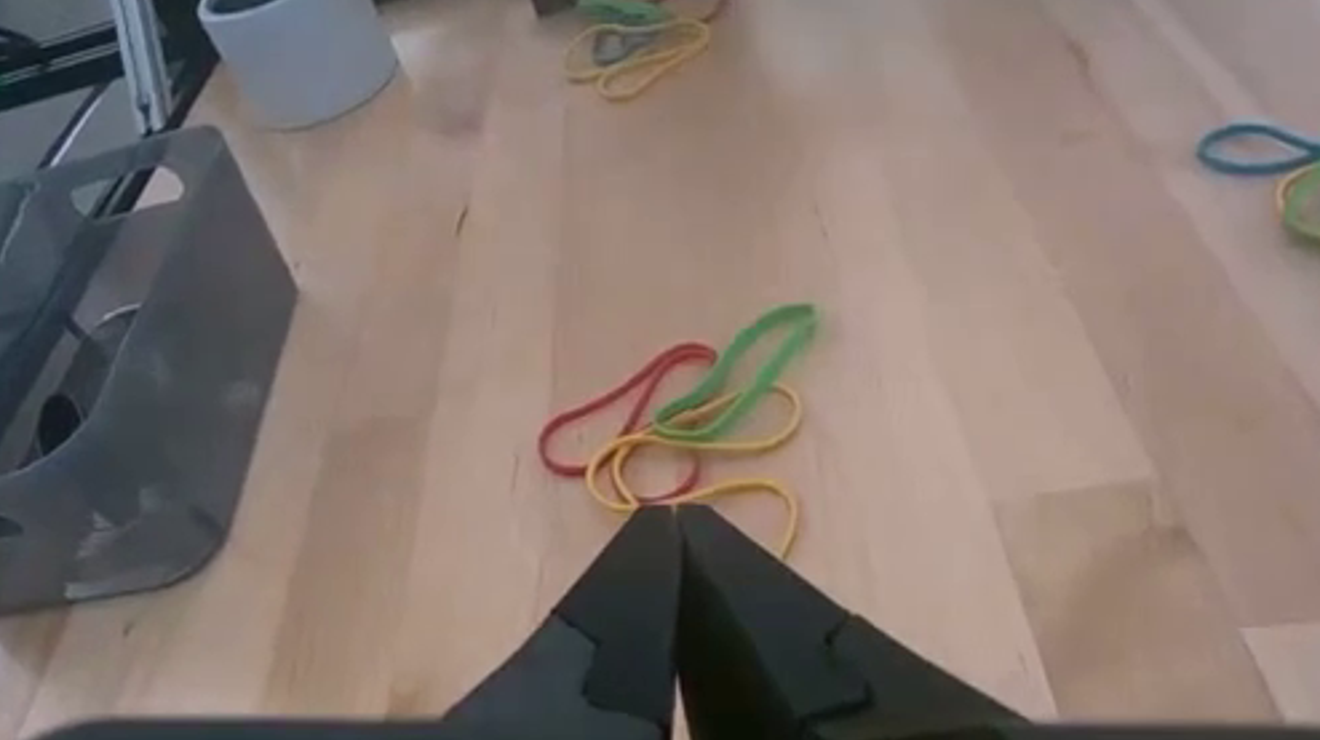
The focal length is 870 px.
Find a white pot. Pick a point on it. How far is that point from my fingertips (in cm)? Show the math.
Where the fingertips would meet: pixel (664, 568), depth ≈ 10.9 cm
White pot: pixel (303, 46), depth ≈ 49.6 cm
Forward = object depth - fingertip depth = 49.6 - 10.9 = 38.7 cm
Right of the fingertips ≈ -17.0 cm
Down from the fingertips ≈ -23.3 cm
Distance = √(forward² + right² + down²) = √(38.7² + (-17.0)² + (-23.3)²) = 48.3 cm
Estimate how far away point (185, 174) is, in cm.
39.3
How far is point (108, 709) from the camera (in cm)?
29.1
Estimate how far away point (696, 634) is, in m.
0.09
